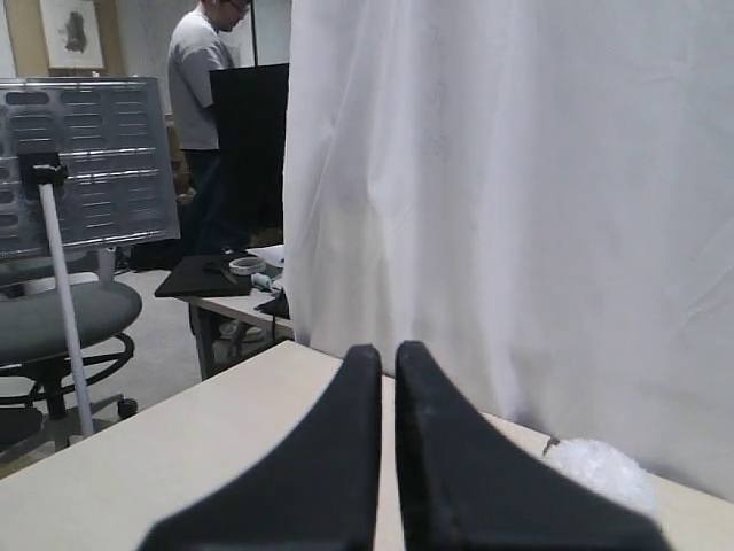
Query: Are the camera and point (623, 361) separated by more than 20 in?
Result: yes
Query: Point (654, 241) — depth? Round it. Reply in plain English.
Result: Point (654, 241) lies at roughly 26 in from the camera.
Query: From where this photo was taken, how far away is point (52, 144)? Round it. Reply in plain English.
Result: The estimated depth of point (52, 144) from the camera is 36 in.
